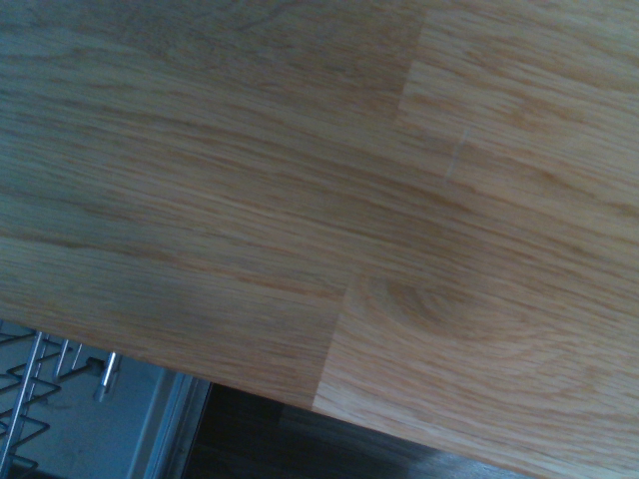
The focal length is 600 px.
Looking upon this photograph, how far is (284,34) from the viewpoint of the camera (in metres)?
0.211

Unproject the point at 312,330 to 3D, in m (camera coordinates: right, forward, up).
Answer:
(-0.002, 0.211, -0.031)

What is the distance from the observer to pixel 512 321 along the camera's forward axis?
21.1 cm

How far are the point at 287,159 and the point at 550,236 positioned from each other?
0.312 ft

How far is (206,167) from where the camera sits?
21.1 cm

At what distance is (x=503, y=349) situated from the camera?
211mm

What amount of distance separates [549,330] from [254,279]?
10.4cm

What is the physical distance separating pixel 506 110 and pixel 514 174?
0.87 inches

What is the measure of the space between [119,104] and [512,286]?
0.150 m

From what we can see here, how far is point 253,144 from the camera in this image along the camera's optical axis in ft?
0.691

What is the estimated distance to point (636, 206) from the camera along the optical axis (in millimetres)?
210

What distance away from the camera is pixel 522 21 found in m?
0.209

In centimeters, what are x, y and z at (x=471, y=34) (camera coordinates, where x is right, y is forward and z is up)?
(5.2, 20.9, 7.1)

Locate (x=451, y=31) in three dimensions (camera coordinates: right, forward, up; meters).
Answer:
(0.046, 0.209, 0.072)

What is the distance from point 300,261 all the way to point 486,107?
3.29 inches

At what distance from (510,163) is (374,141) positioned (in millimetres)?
47

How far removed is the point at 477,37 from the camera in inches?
8.22

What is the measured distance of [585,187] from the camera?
21.0cm
